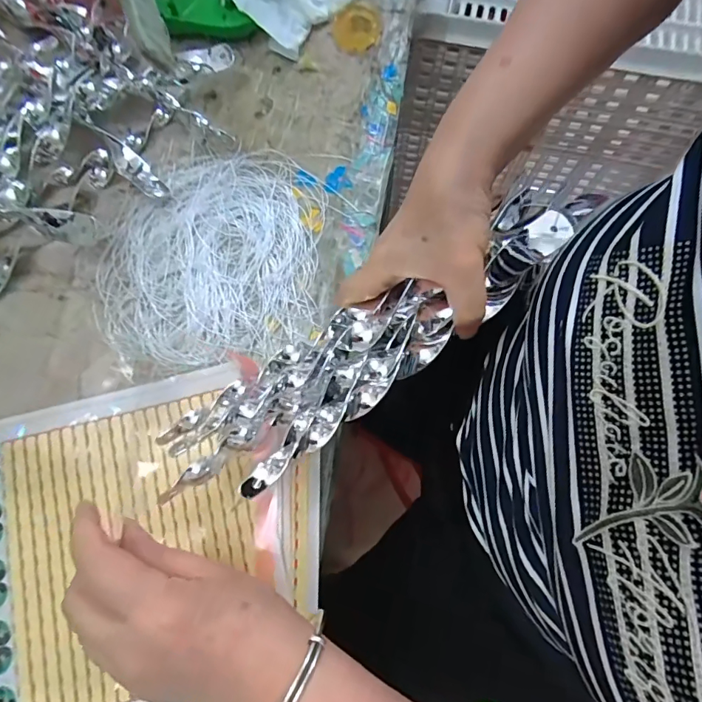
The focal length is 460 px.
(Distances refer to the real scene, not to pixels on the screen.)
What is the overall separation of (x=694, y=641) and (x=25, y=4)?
2.181 feet

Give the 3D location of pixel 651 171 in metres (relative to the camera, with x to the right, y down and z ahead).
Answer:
(0.424, -0.253, 0.649)

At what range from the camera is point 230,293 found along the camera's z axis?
372 mm

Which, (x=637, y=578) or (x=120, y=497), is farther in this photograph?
(x=120, y=497)

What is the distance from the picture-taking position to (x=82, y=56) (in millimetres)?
424

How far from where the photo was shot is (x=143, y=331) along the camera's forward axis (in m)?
0.370

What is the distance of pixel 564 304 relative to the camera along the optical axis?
23.9 centimetres

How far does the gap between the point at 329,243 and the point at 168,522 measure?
0.810 ft

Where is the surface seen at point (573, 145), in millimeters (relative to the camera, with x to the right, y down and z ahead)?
(307, -283, 635)

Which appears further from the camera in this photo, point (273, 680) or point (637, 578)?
point (273, 680)

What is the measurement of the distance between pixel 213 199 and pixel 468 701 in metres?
0.968

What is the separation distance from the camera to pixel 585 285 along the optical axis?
0.227 meters

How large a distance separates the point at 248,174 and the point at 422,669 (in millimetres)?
931

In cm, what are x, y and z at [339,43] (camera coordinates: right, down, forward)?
(-1.1, -29.0, 43.4)

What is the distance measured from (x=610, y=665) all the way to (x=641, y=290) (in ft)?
0.526

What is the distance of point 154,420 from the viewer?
347 mm

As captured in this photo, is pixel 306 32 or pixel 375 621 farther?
pixel 375 621

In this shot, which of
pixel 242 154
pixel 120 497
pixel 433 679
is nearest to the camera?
pixel 120 497

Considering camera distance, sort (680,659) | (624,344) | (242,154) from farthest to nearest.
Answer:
(242,154) → (624,344) → (680,659)

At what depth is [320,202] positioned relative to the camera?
39.3 cm

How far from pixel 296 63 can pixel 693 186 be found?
355 millimetres

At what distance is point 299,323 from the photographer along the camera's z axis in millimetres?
370

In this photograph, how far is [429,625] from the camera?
91.2cm
